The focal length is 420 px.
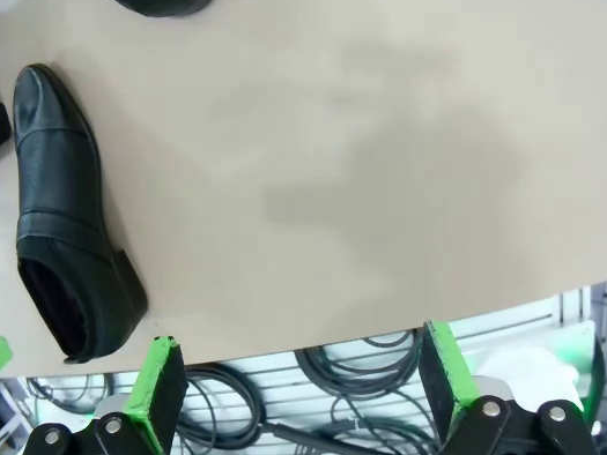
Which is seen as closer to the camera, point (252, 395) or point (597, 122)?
point (597, 122)

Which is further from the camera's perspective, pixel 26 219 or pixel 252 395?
pixel 252 395

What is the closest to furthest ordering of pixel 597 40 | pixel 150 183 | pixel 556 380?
1. pixel 597 40
2. pixel 150 183
3. pixel 556 380

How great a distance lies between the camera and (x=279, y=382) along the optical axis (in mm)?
576

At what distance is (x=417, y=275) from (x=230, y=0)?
26.3 cm

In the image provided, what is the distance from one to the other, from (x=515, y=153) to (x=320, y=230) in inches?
6.47

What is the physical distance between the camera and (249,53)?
0.297m

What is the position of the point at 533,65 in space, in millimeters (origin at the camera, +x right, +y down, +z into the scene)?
(170, -121, 261)

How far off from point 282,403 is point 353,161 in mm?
424

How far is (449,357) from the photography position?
4.33 inches

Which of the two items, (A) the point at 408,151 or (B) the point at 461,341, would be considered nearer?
(A) the point at 408,151

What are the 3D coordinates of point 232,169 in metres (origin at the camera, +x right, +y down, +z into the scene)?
(-0.056, -0.047, 0.329)

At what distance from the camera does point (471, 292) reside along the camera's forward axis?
32.7cm

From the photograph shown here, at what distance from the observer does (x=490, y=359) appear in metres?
0.487

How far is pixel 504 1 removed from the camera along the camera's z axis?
25.0cm

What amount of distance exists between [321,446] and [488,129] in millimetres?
501

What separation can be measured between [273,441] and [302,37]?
59.4 centimetres

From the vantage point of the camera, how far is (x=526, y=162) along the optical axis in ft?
0.935

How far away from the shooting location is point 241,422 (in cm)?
61.2

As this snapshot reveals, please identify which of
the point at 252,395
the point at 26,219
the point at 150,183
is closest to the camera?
the point at 26,219

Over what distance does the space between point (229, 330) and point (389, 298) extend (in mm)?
152

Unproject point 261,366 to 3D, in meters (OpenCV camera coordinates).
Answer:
(-0.059, 0.199, 0.573)

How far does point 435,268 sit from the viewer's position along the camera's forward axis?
1.069 ft
